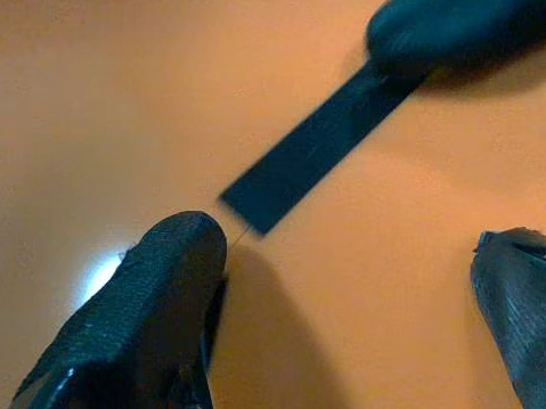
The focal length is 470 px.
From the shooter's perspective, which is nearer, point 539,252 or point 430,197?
point 539,252

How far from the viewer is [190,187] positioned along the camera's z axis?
123 mm

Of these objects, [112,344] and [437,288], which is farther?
[437,288]

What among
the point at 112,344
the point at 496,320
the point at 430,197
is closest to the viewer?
the point at 112,344

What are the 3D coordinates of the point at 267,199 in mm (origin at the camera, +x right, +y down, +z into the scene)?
(-1, -1, 119)

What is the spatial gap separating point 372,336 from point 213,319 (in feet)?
0.120

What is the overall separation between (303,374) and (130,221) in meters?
0.055

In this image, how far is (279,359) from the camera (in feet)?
0.326

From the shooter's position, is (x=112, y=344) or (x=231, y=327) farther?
(x=231, y=327)

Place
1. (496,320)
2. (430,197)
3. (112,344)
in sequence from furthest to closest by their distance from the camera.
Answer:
1. (430,197)
2. (496,320)
3. (112,344)

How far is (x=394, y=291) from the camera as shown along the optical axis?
10.7cm

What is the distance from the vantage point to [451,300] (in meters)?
0.099

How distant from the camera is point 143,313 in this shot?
0.066 meters

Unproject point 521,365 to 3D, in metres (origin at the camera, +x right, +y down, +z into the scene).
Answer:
(0.043, 0.028, 0.077)

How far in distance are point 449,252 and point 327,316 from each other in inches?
1.27

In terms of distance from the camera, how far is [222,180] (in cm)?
12.4

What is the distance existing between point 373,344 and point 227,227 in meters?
0.045

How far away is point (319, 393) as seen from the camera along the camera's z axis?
0.341 feet

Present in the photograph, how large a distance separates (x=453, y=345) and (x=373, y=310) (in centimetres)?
2.0

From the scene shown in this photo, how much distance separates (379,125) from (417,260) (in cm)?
4.5

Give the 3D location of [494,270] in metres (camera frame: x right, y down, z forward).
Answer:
(0.043, 0.013, 0.087)

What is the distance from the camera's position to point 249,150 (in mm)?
133

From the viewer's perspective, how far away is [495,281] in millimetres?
86
